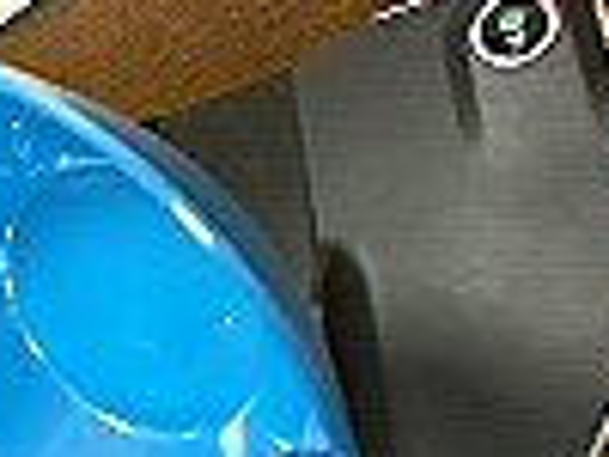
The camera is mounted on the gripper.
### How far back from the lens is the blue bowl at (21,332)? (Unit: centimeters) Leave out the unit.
18.2

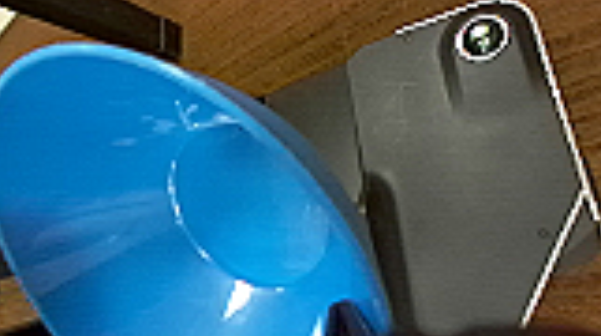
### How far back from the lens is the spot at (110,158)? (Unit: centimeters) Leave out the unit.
16.0

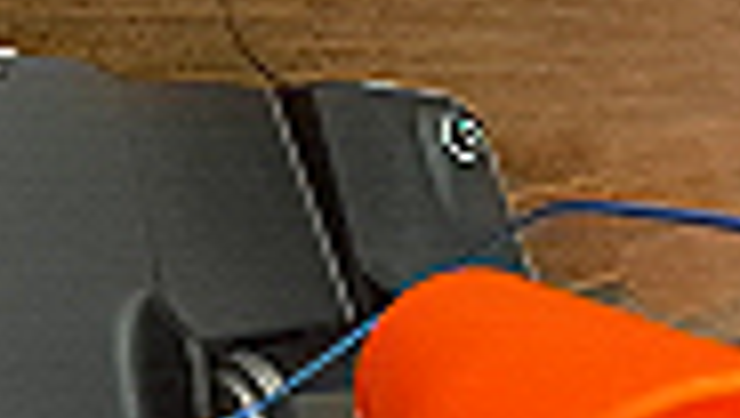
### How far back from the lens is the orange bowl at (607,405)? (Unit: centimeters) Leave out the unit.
13.2

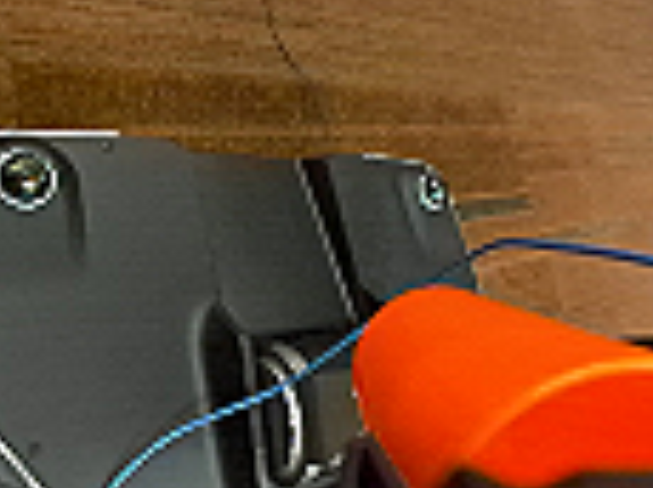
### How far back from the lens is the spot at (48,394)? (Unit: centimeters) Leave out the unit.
41.1

